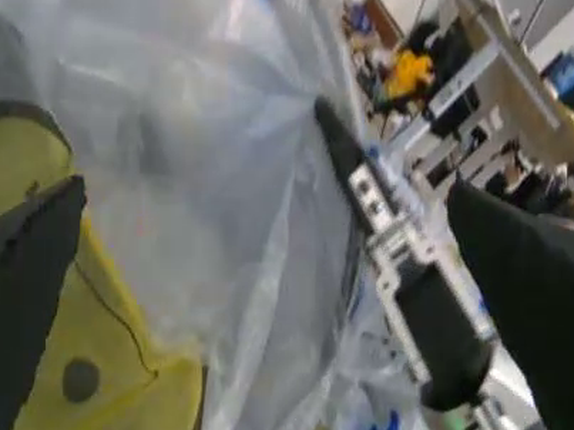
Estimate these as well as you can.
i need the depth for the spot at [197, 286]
9.3in
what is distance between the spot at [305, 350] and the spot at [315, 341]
0.3in
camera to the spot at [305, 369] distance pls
10.0in
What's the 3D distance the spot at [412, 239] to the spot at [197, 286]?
4.4in
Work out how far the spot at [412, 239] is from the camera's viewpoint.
9.8in
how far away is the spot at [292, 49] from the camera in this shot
10.0in
